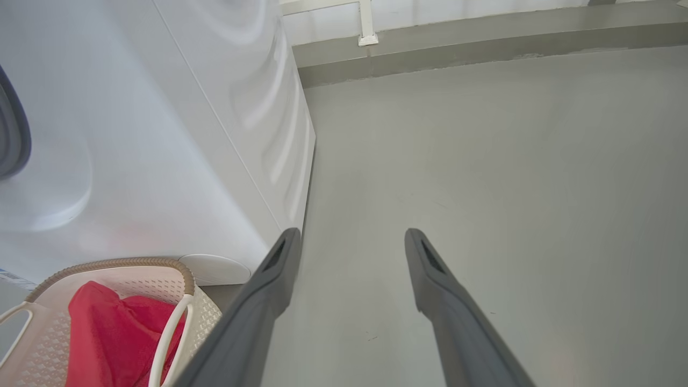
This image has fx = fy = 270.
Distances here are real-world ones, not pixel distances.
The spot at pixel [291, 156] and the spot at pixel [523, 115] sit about 55 centimeters from each other.
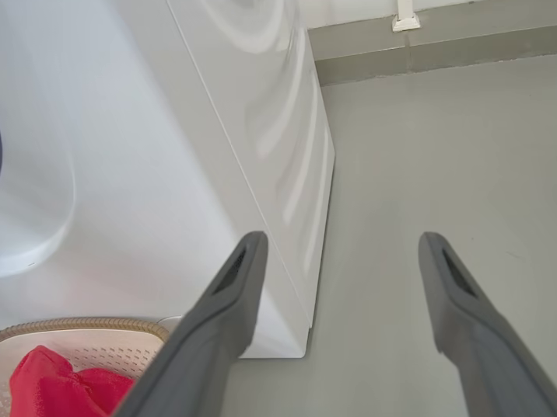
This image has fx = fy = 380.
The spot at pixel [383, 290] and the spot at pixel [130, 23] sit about 42 centimeters from each other.
